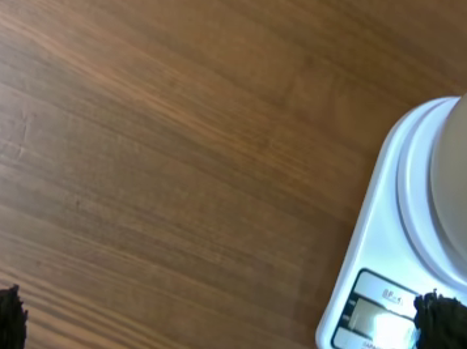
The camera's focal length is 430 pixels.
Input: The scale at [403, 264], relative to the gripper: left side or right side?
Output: Right.
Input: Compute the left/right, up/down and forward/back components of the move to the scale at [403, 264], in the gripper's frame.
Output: Right by 11.7 centimeters, down by 11.4 centimeters and forward by 15.8 centimeters.
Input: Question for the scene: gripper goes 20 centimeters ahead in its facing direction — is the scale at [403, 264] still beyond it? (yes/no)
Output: No.
